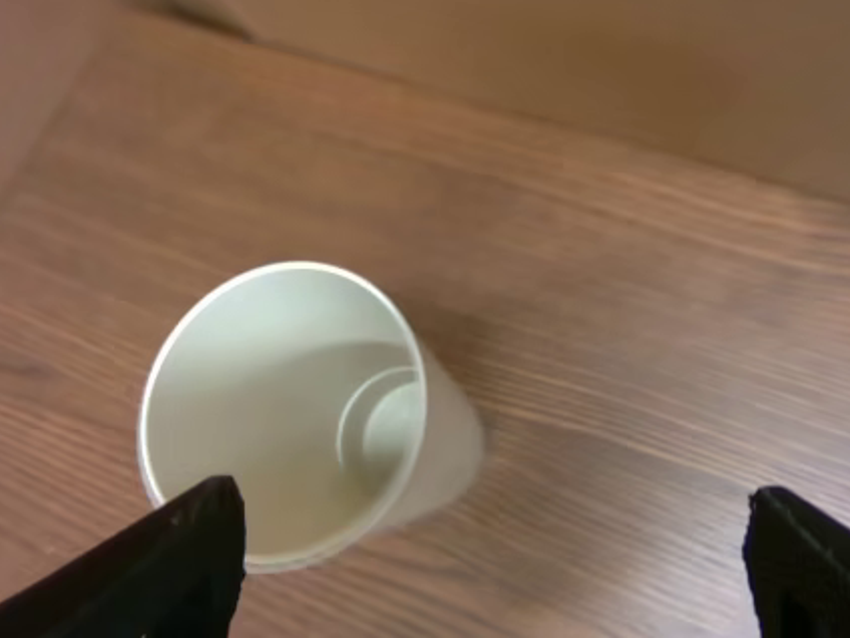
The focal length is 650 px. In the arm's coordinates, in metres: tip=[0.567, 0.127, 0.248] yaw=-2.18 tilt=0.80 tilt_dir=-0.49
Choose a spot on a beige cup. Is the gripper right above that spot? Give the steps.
Beige cup: at (353, 390)
Spot straight below the gripper: (560, 510)
Offset right in the picture ≈ -0.104 m
Offset up in the picture ≈ 0.058 m
Picture right, in the arm's axes = (cos(yaw), sin(yaw)) = (cos(-2.18), sin(-2.18)) = (-0.572, -0.820)
Picture up, in the arm's axes = (-sin(yaw), cos(yaw)) = (0.820, -0.572)
Move = offset right × picture right + offset up × picture up = -0.104 × (-0.572, -0.820) + 0.058 × (0.820, -0.572) = (0.107, 0.052) m
Target = tip + move = (0.567, 0.127) + (0.107, 0.052) = (0.674, 0.179) m
Distance to move = √(0.107² + 0.052²) = 0.119 m
Lined up (within 0.02 m)? 0.119 ≥ 0.02, so no
